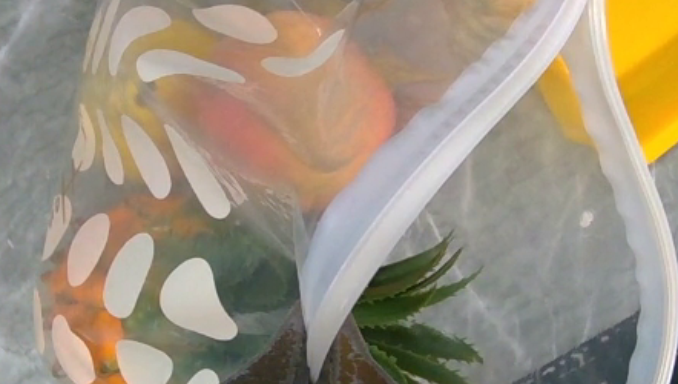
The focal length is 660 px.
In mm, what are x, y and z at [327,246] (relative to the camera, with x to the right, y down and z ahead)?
(-2, 9, 106)

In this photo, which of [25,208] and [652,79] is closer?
[25,208]

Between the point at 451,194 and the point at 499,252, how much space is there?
4.7 cm

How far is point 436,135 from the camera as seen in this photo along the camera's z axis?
108 millimetres

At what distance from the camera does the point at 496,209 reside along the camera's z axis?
389mm

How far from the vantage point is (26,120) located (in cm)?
32.9

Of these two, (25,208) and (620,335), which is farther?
(620,335)

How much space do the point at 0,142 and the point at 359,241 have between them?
11.06 inches

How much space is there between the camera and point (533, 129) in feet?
1.28

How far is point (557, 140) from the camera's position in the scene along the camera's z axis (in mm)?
396

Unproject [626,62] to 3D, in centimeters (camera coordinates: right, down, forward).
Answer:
(17.4, -7.8, 40.1)

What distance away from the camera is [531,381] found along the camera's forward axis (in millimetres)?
402

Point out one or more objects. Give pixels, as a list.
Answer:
- peach-coloured round toy fruit [318,108]

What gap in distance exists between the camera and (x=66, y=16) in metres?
0.33

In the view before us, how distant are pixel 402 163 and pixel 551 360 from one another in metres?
0.34

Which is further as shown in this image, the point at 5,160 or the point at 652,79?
the point at 652,79

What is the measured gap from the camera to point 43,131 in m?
0.33

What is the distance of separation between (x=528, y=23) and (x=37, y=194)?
0.921 ft
